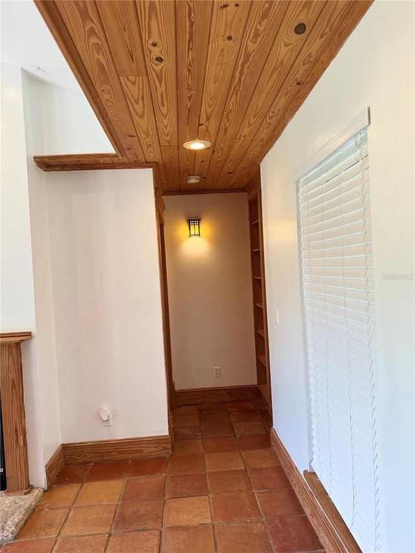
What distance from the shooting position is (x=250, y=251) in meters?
3.79

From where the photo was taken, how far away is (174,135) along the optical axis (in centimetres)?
210

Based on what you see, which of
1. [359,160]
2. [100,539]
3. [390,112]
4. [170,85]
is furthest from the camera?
[100,539]

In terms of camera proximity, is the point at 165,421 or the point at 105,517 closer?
the point at 105,517

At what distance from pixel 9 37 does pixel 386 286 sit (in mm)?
2347

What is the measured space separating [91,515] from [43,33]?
2.80m

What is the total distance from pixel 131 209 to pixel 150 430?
5.83 feet

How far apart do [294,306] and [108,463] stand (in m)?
1.92

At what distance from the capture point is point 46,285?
2.48 meters

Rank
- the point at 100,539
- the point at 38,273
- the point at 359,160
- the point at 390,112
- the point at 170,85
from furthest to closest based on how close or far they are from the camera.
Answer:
the point at 38,273 > the point at 100,539 > the point at 170,85 > the point at 359,160 > the point at 390,112

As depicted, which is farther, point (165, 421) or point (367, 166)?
point (165, 421)

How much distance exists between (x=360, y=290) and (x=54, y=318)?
2224 mm

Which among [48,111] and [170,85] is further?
[48,111]

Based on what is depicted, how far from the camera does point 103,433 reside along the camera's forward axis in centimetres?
264

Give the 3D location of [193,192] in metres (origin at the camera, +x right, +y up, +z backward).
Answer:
(-0.16, 0.95, -3.77)

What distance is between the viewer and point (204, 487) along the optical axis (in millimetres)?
2238

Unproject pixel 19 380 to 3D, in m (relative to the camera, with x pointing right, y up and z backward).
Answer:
(-1.24, -0.69, -2.19)

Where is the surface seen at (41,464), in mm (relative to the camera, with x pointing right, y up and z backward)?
(-1136, -1284, -2264)

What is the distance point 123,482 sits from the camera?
2.34 meters

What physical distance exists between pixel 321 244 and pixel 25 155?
1986mm

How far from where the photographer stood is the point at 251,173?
10.3 ft

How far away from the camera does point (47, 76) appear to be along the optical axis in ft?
7.48

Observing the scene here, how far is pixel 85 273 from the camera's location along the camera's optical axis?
8.55ft
